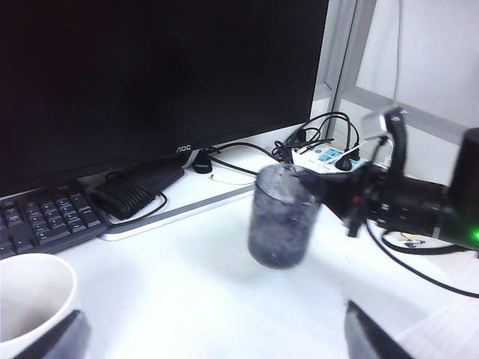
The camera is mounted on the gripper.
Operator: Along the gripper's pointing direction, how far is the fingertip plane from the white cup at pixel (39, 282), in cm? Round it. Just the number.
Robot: 15
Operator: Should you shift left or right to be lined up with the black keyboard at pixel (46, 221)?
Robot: left
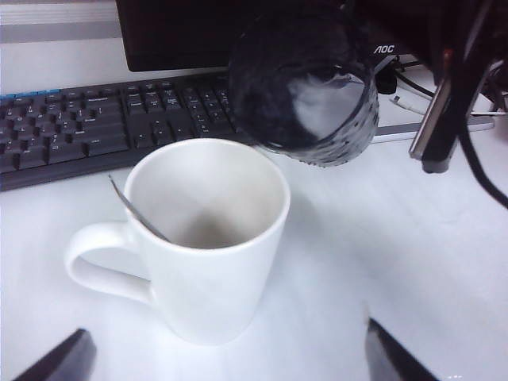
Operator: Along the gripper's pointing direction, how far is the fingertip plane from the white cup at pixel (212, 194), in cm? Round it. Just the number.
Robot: 14
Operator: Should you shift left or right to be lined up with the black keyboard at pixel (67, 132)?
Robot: left
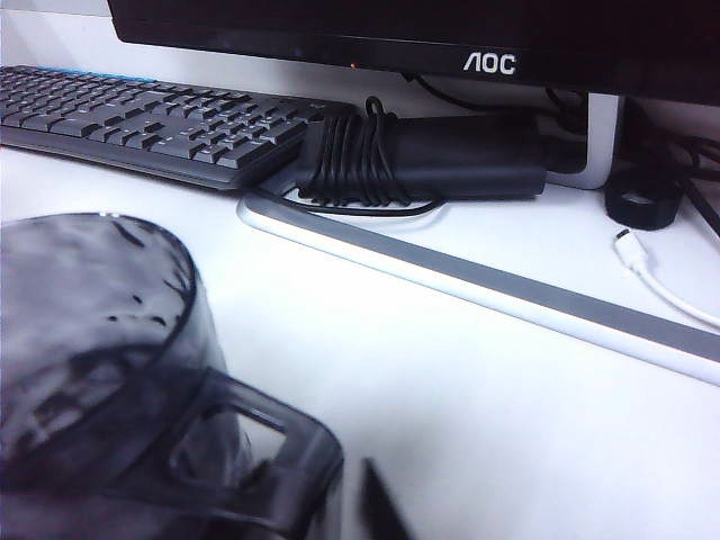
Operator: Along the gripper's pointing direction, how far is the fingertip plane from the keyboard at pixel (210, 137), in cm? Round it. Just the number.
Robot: 27
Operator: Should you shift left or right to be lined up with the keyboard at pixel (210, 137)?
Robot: left
